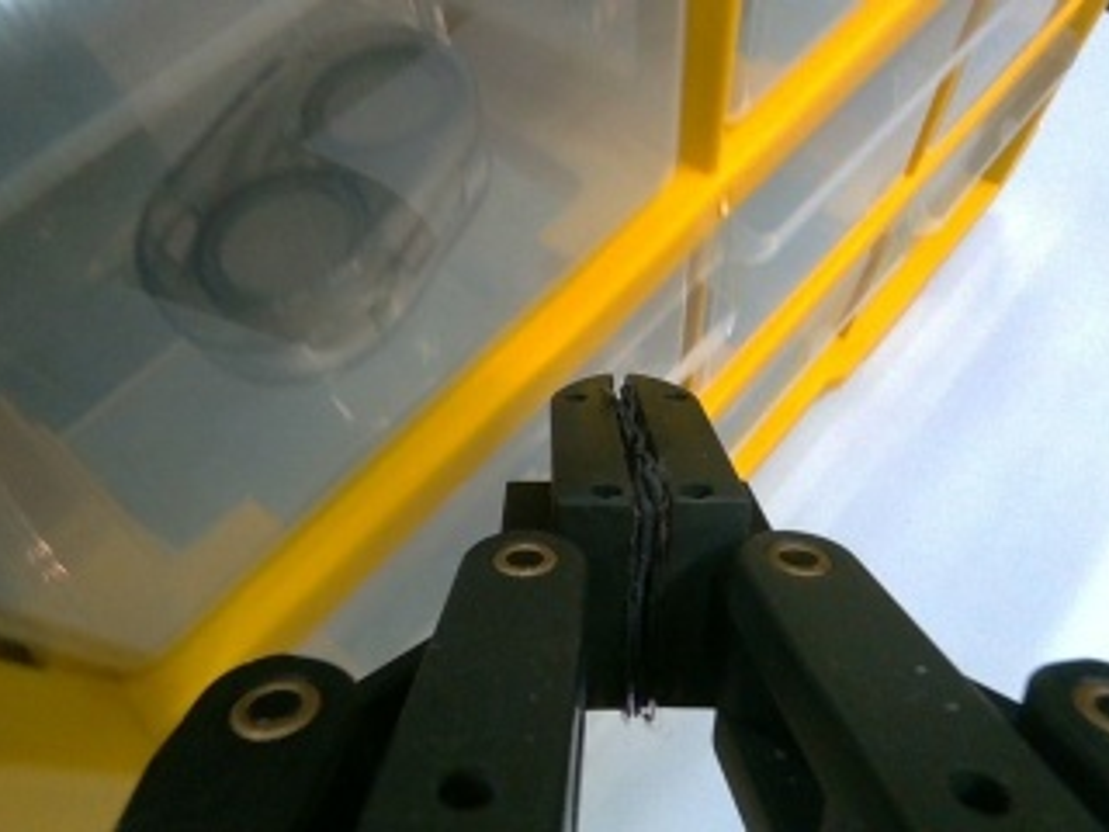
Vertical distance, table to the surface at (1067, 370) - 0.0 cm.
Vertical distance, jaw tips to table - 20.9 cm.
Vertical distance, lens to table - 31.3 cm.
